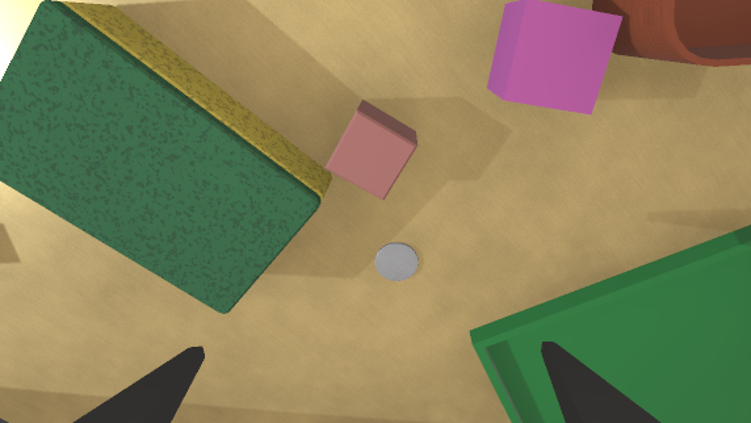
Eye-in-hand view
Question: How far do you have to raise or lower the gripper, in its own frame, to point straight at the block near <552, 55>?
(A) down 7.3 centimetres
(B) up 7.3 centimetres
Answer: (B) up 7.3 centimetres

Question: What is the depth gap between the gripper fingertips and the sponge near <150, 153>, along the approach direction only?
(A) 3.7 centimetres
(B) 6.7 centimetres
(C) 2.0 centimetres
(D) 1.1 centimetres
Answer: (B) 6.7 centimetres

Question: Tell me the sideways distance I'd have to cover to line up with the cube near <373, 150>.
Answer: Left 0.4 centimetres

